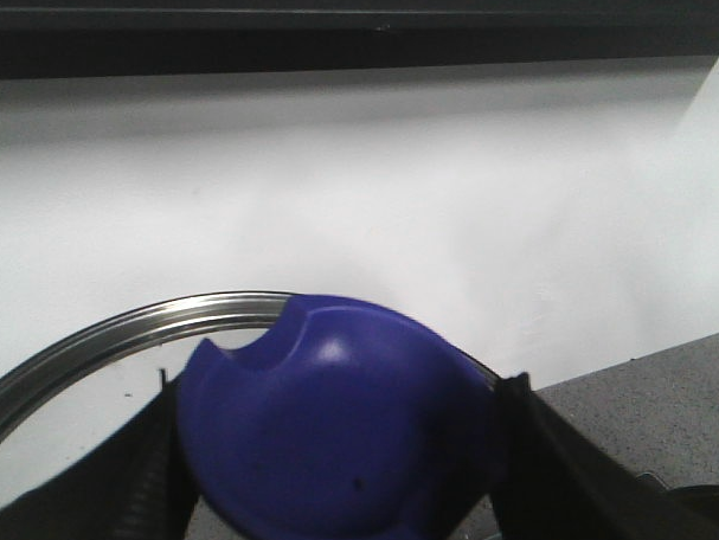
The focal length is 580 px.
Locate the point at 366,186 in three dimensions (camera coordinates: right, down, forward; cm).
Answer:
(0.4, -4.8, 33.7)

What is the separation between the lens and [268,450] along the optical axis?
4.24 inches

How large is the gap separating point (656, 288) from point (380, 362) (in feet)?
1.573

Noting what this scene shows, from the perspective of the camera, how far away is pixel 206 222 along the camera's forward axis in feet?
0.992

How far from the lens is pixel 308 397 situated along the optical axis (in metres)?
0.117

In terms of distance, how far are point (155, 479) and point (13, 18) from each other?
15.0 cm

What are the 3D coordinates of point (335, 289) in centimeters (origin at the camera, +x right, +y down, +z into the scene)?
(-1.5, 1.2, 36.4)

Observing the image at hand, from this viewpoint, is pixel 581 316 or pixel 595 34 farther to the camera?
pixel 581 316

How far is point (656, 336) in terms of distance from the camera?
57.1 cm

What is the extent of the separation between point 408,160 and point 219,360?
248mm

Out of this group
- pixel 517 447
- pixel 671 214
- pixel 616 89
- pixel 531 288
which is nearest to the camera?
pixel 517 447

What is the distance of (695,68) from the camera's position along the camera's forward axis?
1.347ft

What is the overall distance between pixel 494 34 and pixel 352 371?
0.184m

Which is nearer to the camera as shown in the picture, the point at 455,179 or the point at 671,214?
the point at 455,179

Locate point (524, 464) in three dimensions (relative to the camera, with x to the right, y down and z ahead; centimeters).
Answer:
(2.6, 3.1, 9.5)

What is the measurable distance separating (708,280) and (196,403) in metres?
0.584

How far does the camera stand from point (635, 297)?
0.521m

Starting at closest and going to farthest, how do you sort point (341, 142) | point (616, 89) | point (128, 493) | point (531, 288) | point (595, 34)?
point (128, 493) → point (595, 34) → point (341, 142) → point (616, 89) → point (531, 288)

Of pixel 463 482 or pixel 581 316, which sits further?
pixel 581 316

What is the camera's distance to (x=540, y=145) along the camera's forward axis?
1.253ft

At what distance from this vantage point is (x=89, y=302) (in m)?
0.294

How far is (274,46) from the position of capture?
0.210 metres
